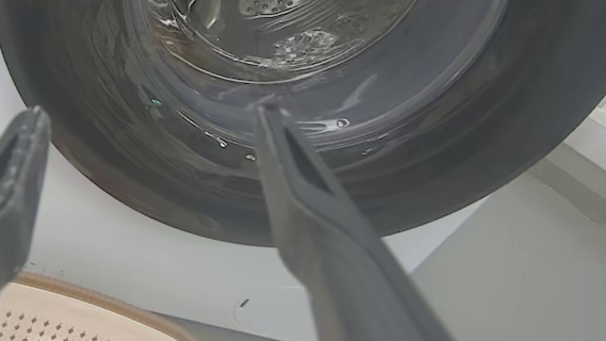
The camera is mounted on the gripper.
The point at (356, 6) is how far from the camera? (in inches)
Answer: 19.4
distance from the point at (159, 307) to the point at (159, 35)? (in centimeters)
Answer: 38.7
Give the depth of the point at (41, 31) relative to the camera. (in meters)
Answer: 0.364
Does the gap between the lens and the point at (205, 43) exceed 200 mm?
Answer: Yes.
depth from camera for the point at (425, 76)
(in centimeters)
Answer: 50.7
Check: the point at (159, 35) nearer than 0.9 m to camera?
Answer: Yes.
